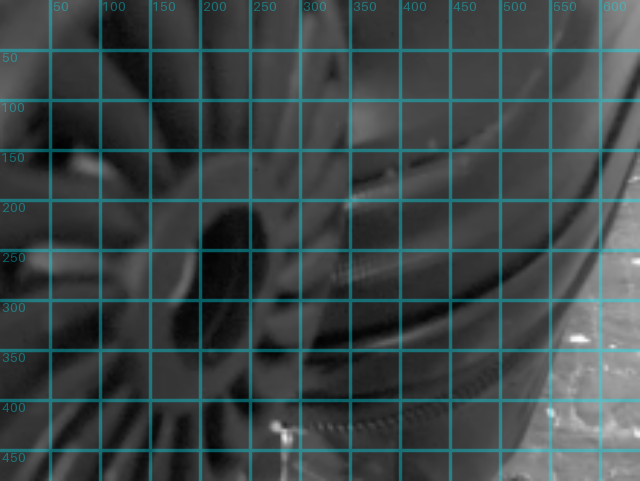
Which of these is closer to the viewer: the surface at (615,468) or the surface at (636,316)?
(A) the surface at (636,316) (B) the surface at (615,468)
(B)
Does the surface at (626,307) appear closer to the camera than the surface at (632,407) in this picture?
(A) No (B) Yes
(A)
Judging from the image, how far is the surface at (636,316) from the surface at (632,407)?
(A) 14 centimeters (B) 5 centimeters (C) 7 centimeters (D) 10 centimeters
(B)
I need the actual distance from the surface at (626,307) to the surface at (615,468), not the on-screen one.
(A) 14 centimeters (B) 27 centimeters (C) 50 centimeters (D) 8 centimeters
(D)
